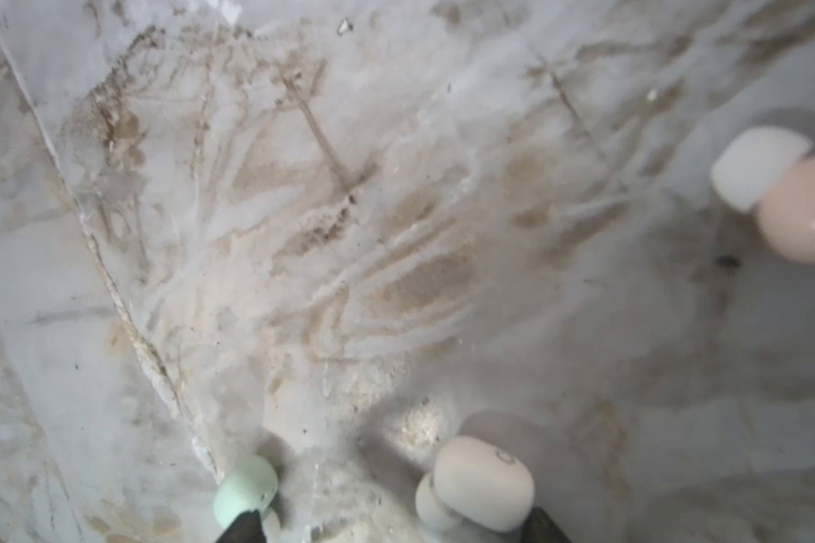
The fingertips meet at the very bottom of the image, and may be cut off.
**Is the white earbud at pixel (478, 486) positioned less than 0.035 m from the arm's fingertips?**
Yes.

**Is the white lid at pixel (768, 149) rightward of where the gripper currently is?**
Yes.

